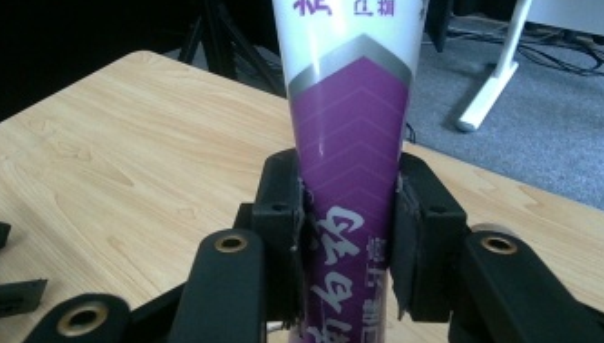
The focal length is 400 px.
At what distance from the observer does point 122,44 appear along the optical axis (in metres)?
1.31

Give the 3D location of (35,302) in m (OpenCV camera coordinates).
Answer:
(-0.203, 0.099, 0.300)

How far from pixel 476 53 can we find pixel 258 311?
1.90 metres

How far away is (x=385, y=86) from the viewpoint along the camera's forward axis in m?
0.08

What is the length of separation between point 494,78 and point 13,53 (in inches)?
61.82

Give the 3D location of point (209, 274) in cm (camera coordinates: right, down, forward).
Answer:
(-1.5, 1.7, 6.4)

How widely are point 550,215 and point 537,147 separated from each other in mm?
1082

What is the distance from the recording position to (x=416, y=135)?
1.35 meters

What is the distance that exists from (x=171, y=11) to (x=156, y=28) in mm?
87

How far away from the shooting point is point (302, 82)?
7.9 cm

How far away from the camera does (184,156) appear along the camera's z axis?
42.3cm

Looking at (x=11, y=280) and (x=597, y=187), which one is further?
(x=597, y=187)

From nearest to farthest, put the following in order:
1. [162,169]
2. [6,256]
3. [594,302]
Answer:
[594,302] < [6,256] < [162,169]

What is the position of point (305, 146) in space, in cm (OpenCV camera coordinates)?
(0.1, -0.5, 8.5)

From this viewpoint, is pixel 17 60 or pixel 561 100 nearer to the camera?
pixel 17 60

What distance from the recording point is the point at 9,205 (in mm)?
386

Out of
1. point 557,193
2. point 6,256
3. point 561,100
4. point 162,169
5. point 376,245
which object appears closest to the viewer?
point 376,245

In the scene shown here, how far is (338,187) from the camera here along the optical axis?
8.4 centimetres

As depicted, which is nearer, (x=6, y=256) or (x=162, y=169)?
(x=6, y=256)

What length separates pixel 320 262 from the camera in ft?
0.29

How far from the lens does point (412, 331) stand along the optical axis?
27.7 cm

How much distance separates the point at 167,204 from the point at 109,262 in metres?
0.07

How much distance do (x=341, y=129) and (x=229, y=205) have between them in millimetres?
302
